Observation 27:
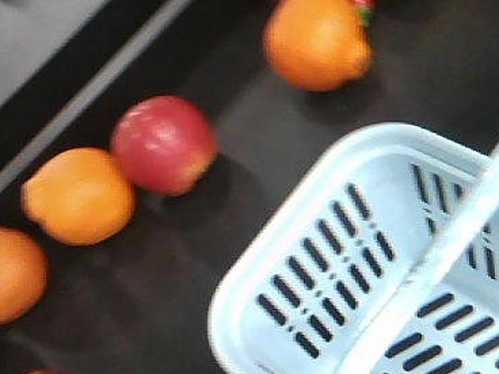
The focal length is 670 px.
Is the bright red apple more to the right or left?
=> left
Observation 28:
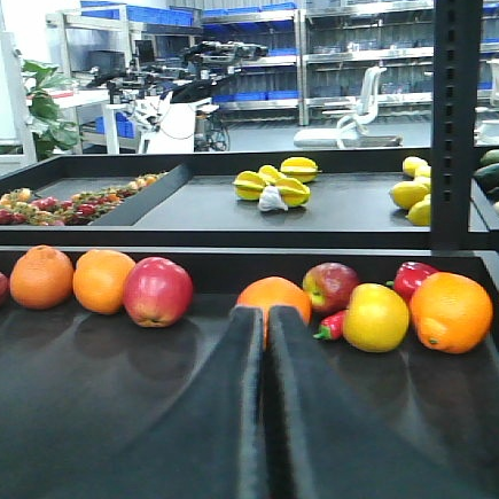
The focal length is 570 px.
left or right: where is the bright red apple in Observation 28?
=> left
